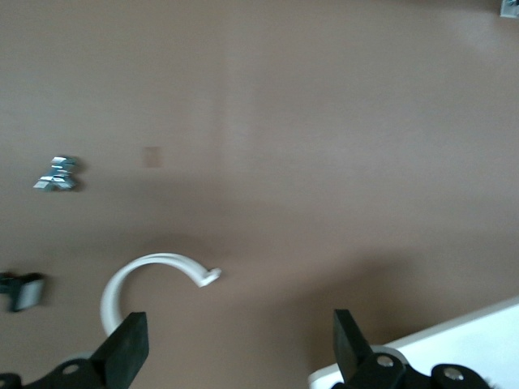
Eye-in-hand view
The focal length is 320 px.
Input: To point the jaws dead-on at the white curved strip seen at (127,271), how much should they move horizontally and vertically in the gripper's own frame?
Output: 0.186 metres to the left and 0.071 metres down
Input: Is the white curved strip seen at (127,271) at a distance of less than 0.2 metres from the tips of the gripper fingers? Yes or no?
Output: no
